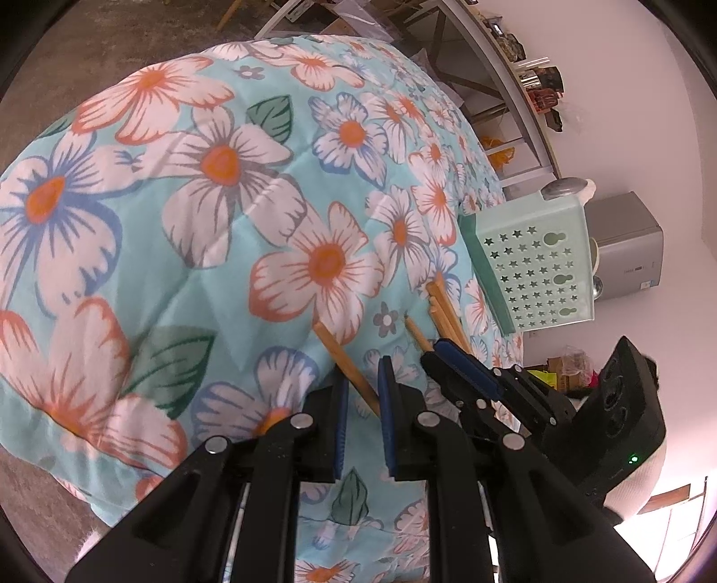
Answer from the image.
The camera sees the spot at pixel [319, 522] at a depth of 8.6cm.
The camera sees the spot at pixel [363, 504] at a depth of 10.3cm.
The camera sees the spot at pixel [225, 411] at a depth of 7.2cm.
